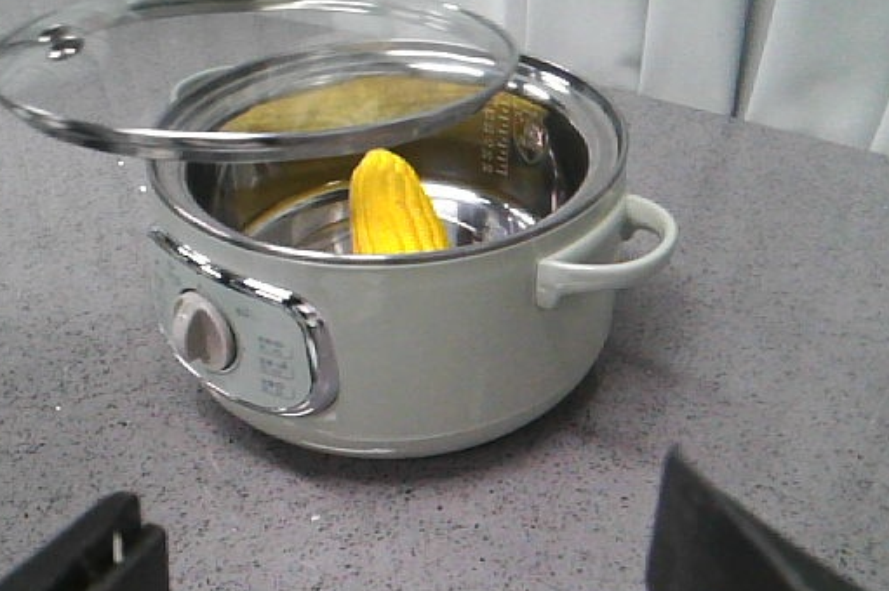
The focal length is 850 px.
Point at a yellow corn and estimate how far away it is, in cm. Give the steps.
Position in the image: (394, 219)
Edges: (350, 201), (430, 201)
Apparent span = 430 − 350 = 80 px
True span ≈ 4.5 cm
Depth = focal length × true span ÷ apparent span = 850 × 4.5 ÷ 80 = 47.8 cm
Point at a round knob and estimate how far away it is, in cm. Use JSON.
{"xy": [204, 341], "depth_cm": 39.4}
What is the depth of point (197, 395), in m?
0.481
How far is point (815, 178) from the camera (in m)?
0.642
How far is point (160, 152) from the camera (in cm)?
31.9
